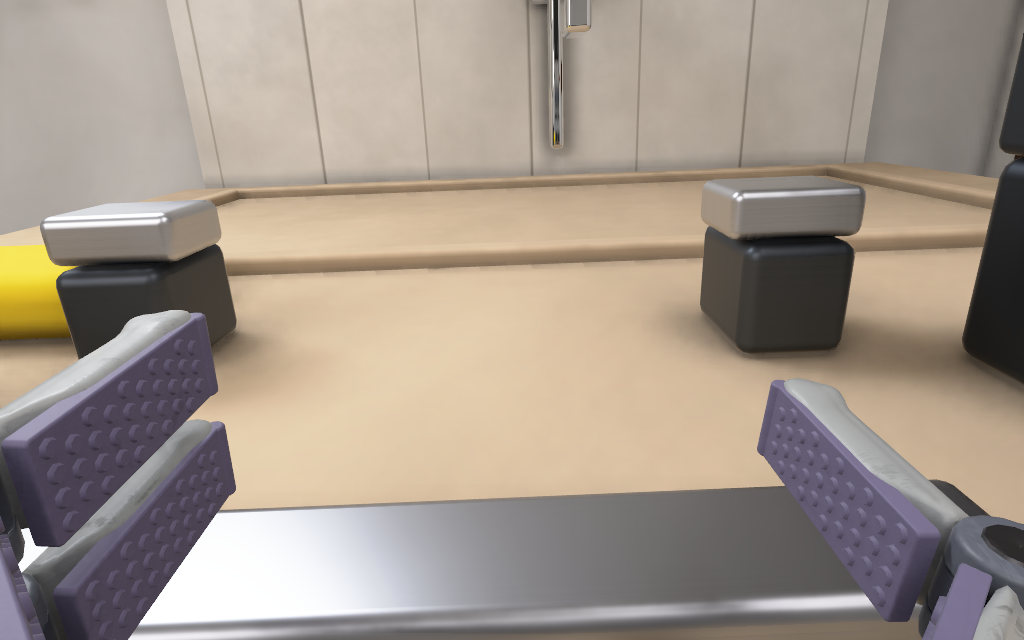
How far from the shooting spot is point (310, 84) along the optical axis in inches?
46.84

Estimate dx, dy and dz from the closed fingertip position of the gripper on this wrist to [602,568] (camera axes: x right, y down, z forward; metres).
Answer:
(0.026, 0.043, 0.017)

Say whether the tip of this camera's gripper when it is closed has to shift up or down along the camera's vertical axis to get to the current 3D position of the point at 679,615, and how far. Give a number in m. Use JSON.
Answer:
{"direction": "down", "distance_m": 0.048}

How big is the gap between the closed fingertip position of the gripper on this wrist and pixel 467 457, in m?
0.106

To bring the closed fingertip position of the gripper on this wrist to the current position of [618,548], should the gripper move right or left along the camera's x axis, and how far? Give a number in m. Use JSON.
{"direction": "right", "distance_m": 0.032}

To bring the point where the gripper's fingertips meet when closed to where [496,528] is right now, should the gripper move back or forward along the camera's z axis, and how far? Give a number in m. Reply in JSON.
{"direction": "forward", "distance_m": 0.033}

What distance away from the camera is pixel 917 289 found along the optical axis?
0.408 m

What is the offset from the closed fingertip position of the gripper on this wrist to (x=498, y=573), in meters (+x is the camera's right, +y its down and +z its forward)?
(0.000, 0.044, 0.017)

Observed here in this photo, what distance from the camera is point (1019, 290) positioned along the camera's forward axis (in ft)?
0.857

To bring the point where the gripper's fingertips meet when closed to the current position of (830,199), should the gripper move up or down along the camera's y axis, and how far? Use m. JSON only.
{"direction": "up", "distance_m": 0.080}

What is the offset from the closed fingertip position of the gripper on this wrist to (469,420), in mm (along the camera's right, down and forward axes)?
(-15, 24, 128)

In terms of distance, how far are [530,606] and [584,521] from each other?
0.109 feet

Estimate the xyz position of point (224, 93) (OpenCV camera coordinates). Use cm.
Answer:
(-58.4, -46.0, 119.5)

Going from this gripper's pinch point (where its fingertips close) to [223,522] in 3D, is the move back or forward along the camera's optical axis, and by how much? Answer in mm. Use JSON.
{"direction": "forward", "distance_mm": 40}

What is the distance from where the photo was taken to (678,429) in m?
0.245

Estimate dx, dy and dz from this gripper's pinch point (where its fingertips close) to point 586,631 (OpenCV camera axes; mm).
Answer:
(21, 52, 4)

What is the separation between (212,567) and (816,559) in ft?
0.510

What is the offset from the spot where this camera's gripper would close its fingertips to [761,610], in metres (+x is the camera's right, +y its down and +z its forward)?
(0.062, 0.047, 0.005)

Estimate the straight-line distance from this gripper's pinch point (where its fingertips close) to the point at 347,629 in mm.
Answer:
62

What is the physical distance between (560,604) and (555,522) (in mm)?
29
